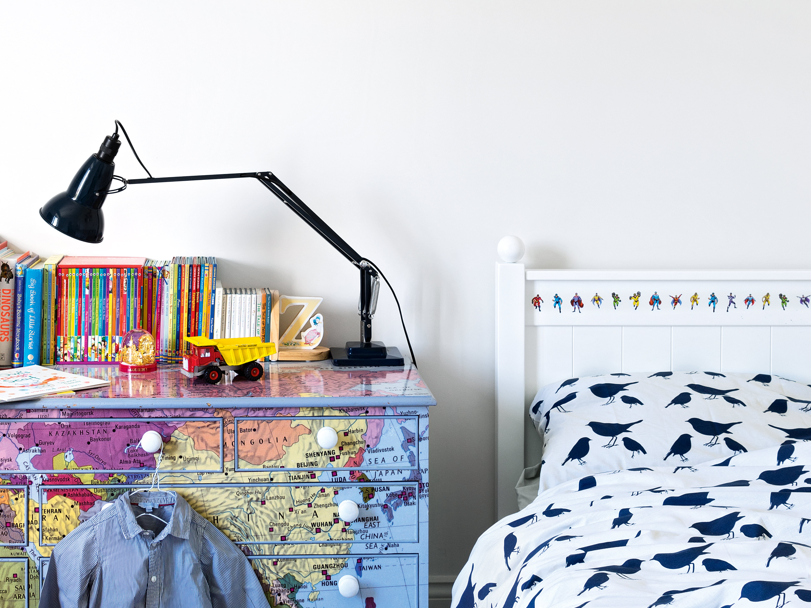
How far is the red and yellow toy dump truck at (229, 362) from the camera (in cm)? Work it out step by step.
Opposite edges: (182, 351), (276, 352)
Physical size ≈ 19.7 cm
Apparent size = √((276 - 182)² + (352 - 351)²) = 94 px
Focal length ≈ 1100 px
Distance = focal length × physical size / apparent size = 1100 × 19.7 / 94 = 230.5 cm
